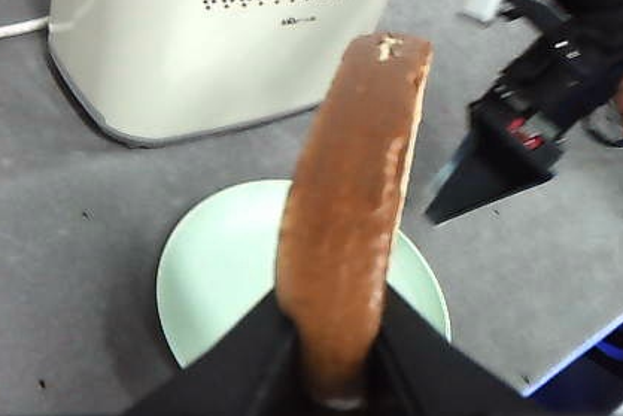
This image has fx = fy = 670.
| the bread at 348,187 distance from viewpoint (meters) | 0.10 |
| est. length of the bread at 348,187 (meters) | 0.06 |
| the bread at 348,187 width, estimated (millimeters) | 17 |
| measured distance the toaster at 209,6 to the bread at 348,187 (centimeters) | 36 |
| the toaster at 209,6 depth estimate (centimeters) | 43 |
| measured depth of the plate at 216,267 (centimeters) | 46 |
